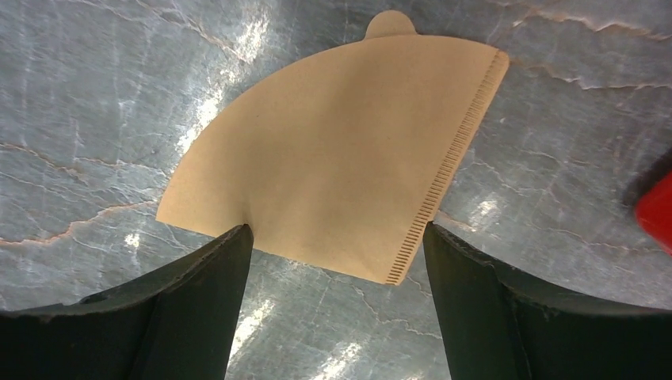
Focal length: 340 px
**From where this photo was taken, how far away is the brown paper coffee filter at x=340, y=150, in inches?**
Around 5.6in.

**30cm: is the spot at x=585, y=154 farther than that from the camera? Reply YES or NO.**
NO.

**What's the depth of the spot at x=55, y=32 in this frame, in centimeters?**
Around 11.8cm.

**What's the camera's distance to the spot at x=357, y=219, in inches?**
Around 6.1in.

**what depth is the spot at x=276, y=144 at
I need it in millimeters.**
Around 140mm.

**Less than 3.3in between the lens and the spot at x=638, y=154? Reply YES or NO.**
NO.

